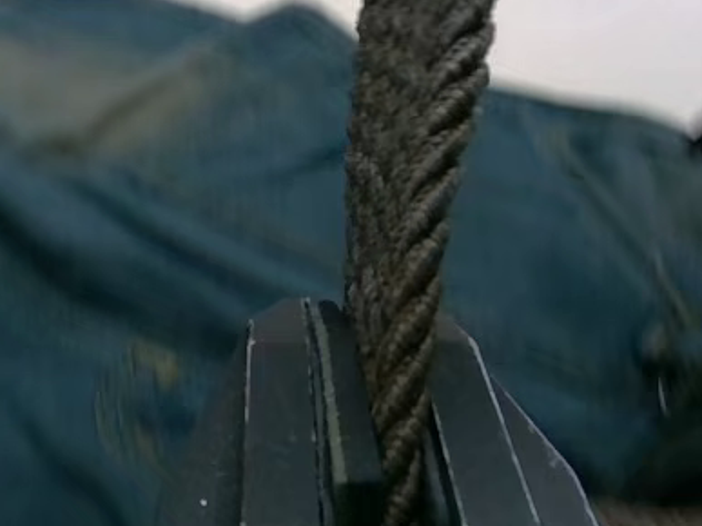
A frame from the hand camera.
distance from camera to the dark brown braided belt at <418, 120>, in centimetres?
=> 7.4 centimetres
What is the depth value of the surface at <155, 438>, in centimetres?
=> 19.8 centimetres
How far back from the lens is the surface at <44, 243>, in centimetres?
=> 24.3 centimetres
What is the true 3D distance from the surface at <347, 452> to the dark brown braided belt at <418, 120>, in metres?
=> 0.034 metres
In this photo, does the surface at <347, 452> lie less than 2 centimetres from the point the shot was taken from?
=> No
